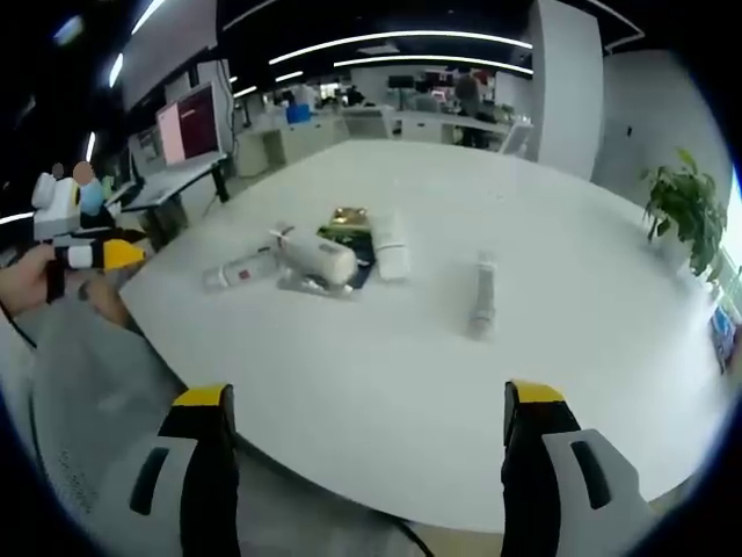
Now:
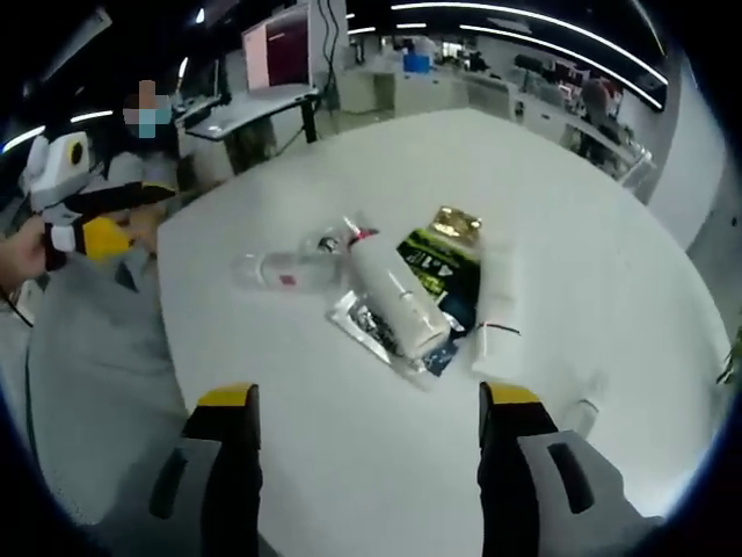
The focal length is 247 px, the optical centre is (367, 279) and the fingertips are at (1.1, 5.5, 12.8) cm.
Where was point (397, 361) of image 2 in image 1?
[331, 291]
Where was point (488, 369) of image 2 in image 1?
[389, 273]
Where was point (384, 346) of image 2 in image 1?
[320, 287]
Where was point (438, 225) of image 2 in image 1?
[336, 219]
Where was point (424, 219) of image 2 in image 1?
[326, 219]
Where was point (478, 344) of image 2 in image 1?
[378, 263]
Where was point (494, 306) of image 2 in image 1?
[383, 240]
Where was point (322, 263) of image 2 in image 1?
[265, 257]
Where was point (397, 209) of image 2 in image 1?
[305, 218]
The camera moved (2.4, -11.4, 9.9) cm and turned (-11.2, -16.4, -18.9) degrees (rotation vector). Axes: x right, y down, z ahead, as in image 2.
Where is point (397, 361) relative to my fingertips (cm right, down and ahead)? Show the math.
In image 1: (331, 291)
Lens distortion: small
Without the rotation = (331, 291) rotated by (11.2, 16.4, 18.9) degrees = (407, 242)
Disparity in y = 242 - 361 = -119 px
Pixels from centre = 242 - 279 = -37 px
Depth = (focal length * move down - pixels from centre * move ahead) / disparity = (247 * (-11.4) - (-37) * 9.9) / (-119) = (-2815.8 - (-366.3)) / (-119) = -2449.5 / (-119) = 20.6 cm
Right of the camera ~ 2.6 cm
Down from the camera ~ 7.2 cm
Offset = (right, down, depth) - fingertips = (2.6, 7.2, 20.6) - (1.1, 5.5, 12.8) = (1.5, 1.7, 7.8) cm
Between the fingers? no
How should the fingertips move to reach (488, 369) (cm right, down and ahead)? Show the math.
In image 1: (389, 273)
Lens distortion: too large to triangulate
Estimated depth ~ 18.0 cm
Right of the camera ~ 10.2 cm
Down from the camera ~ 7.6 cm
Offset = (right, down, depth) - fingertips = (10.2, 7.6, 18.0) - (1.1, 5.5, 12.8) = (9.1, 2.1, 5.2) cm
Between the fingers? no
